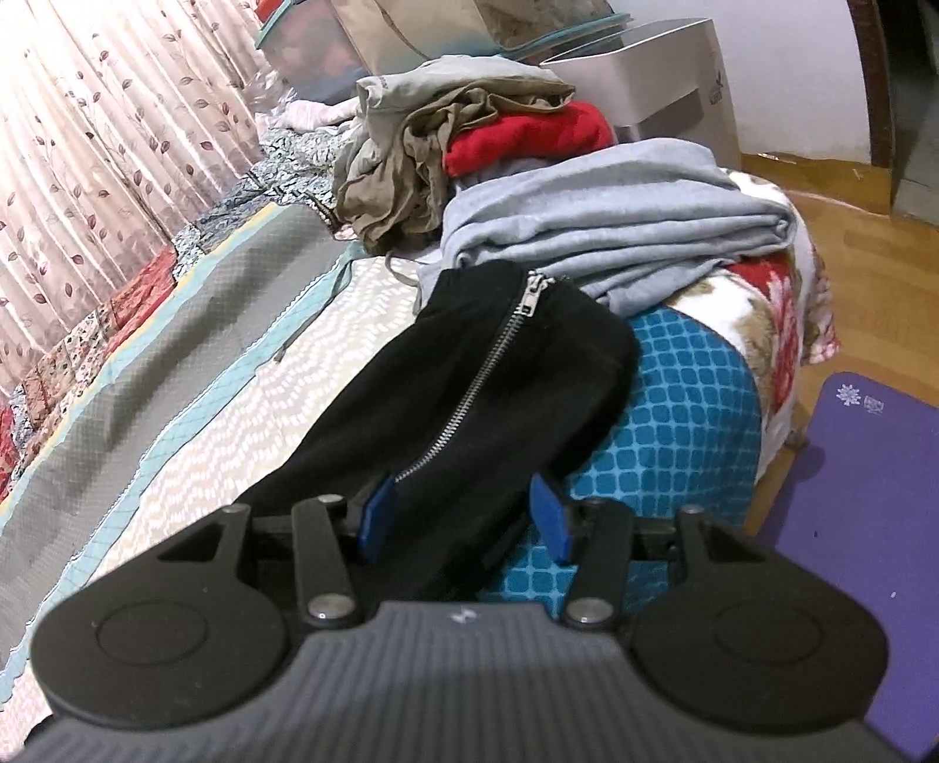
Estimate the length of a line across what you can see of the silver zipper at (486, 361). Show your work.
Physical size ≈ 13.4 cm
Edge pixels: (412, 474), (543, 275)
Size in pixels = sqrt((543 - 412)^2 + (474 - 275)^2) = 238 px
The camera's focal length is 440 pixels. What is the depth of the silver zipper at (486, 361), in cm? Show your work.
Depth = focal length * physical size / size in pixels = 440 * 13.4 / 238 = 24.8 cm
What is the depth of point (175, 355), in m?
0.600
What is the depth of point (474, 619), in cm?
5.4
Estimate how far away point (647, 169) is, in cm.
30.1
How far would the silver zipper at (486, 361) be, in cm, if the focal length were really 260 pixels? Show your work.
Depth = focal length * physical size / size in pixels = 260 * 13.4 / 238 = 14.6 cm
